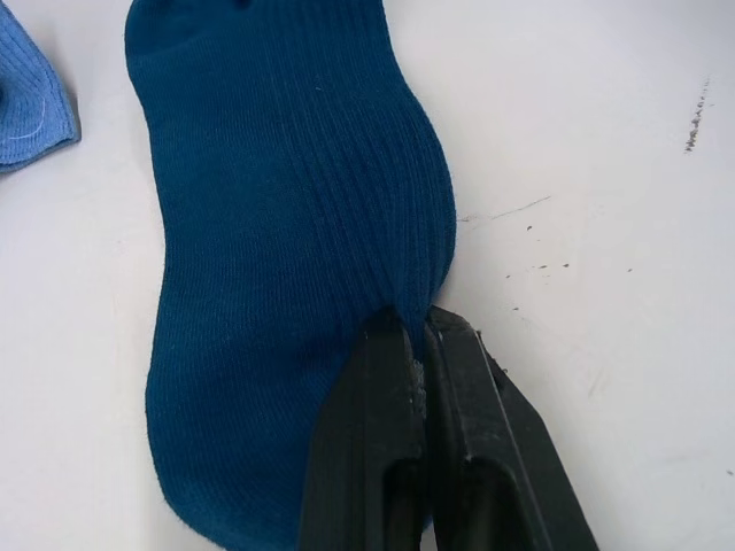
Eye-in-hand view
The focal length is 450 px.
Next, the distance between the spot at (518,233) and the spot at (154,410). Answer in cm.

9.2 centimetres

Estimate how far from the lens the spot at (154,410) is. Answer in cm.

9.5 centimetres

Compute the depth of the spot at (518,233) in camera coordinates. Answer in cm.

11.1 centimetres

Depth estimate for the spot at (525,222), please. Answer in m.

0.112 metres

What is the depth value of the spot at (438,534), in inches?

2.6 inches

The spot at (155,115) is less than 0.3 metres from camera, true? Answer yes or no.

yes

